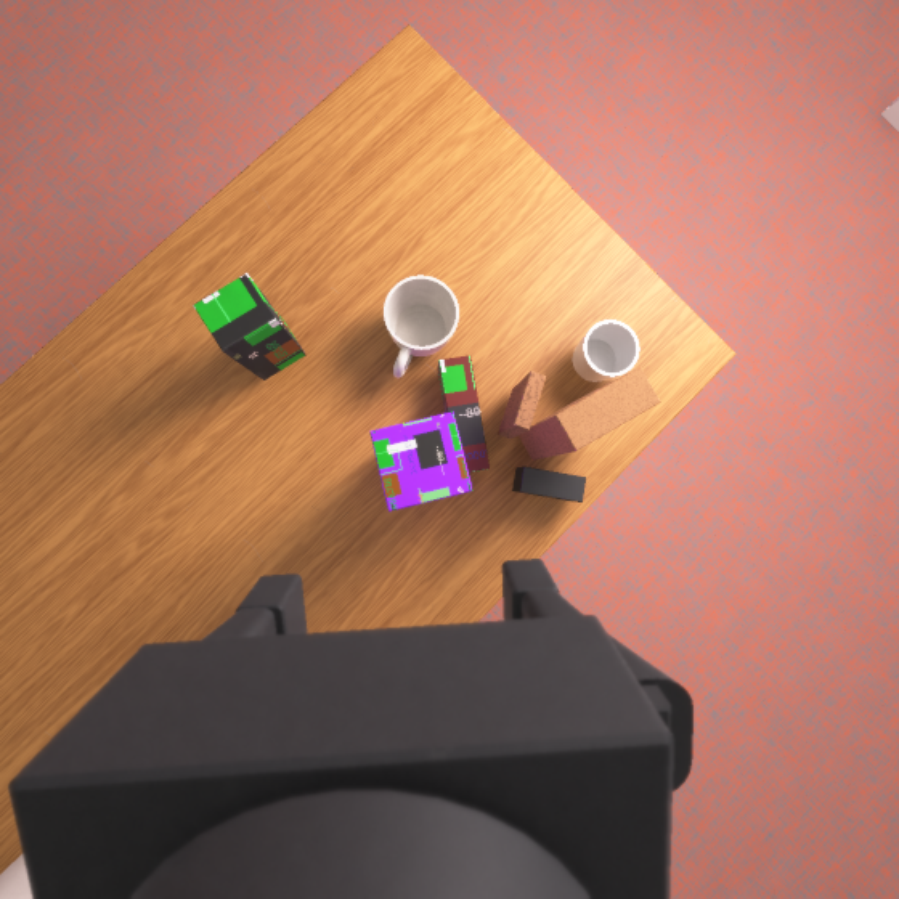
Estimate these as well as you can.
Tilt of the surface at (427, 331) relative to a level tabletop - 0°
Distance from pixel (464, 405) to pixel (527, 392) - 77mm
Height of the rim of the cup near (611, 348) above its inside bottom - 47mm
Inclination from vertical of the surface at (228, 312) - 90°
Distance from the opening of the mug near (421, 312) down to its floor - 56mm
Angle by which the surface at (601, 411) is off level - 0°
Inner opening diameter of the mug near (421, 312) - 66mm
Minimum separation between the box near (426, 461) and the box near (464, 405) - 5mm
